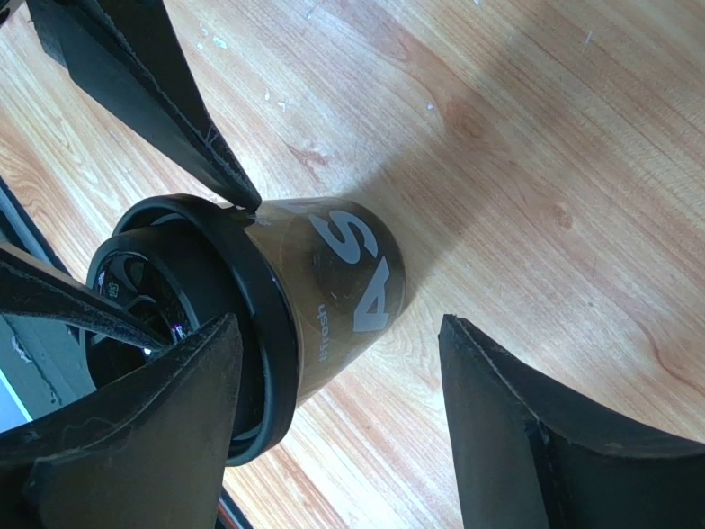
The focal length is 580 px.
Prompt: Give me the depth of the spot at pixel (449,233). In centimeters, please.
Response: The distance between the lens and the spot at pixel (449,233) is 22.9 cm.

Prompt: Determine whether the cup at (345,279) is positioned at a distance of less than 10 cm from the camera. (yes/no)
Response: no

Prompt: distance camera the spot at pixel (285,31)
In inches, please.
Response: The depth of the spot at pixel (285,31) is 9.9 in.

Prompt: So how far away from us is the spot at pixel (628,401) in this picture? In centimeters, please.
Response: Along the camera's viewing axis, the spot at pixel (628,401) is 20.5 cm out.

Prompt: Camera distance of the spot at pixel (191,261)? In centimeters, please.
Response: From the viewpoint of this photo, the spot at pixel (191,261) is 15.7 cm away.

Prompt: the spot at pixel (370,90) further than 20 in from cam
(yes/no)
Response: no

